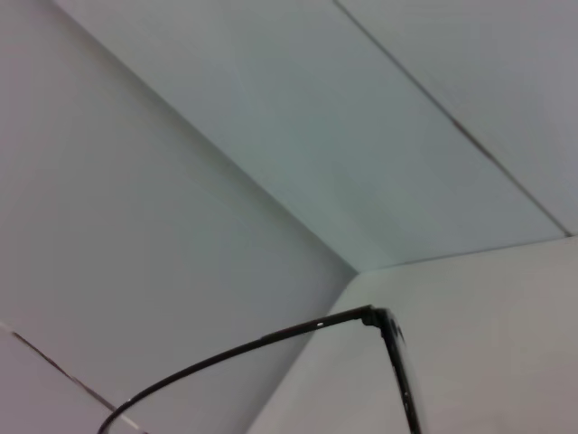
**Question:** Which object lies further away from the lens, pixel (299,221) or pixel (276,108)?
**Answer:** I think pixel (299,221).

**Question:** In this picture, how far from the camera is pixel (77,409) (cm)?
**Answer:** Depth: 63.8 centimeters.

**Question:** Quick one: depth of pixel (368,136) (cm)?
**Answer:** Estimated at 53.9 centimeters.

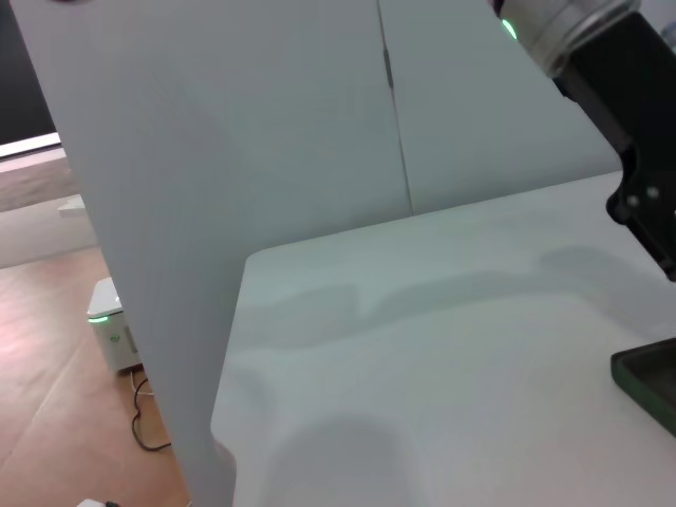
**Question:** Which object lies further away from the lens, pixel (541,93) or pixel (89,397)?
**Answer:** I think pixel (89,397).

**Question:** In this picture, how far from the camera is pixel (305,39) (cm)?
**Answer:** Depth: 68.4 centimeters.

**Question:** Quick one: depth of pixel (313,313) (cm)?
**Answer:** Estimated at 57.6 centimeters.

